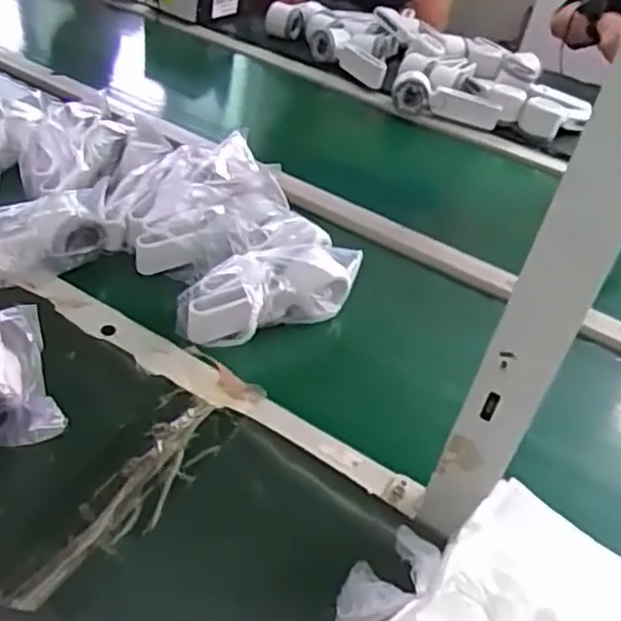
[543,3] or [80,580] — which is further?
[543,3]

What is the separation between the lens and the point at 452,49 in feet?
4.198

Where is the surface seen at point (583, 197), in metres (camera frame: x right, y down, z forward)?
(0.136, -0.057, 0.370)

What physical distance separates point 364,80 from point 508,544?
0.895m

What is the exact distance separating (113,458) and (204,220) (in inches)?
10.63

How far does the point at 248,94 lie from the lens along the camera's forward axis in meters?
1.343

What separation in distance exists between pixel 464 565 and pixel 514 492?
0.188ft

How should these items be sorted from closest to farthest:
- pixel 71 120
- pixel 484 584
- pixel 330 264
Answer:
pixel 484 584
pixel 330 264
pixel 71 120

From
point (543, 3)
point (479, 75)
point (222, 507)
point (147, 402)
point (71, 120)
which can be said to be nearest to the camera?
point (222, 507)

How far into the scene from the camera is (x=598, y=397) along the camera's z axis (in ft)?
2.623

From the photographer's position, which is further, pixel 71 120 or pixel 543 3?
pixel 543 3

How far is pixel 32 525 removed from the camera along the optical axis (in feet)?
1.663

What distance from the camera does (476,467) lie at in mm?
496

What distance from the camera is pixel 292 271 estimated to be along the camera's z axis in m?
0.695

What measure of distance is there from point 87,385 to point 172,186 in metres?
0.245

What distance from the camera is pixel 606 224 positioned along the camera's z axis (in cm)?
37.8

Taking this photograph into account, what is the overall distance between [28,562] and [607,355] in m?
0.594

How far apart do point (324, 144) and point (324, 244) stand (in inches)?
25.31

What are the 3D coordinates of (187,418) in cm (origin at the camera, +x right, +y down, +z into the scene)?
(-10.0, 8.7, 59.1)

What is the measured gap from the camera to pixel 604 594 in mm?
464

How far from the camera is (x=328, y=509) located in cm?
53.7

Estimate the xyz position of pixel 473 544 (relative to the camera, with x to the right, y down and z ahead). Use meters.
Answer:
(0.103, 0.148, 0.486)

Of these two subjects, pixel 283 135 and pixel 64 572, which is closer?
pixel 64 572
